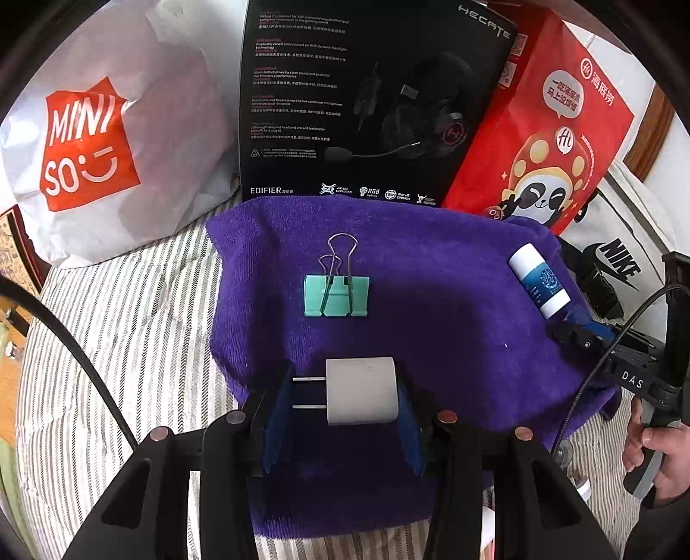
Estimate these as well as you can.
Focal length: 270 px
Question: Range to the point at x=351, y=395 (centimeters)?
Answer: It's 9.8cm away.

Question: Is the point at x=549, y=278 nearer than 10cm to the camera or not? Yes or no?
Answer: No.

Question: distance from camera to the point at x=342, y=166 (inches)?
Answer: Close to 8.4in.

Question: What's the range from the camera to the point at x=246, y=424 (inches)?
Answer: The point at x=246, y=424 sits about 2.8in away.

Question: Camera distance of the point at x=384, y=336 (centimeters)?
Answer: 17.3cm, roughly.

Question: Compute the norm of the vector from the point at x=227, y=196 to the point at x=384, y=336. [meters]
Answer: roughly 0.187m

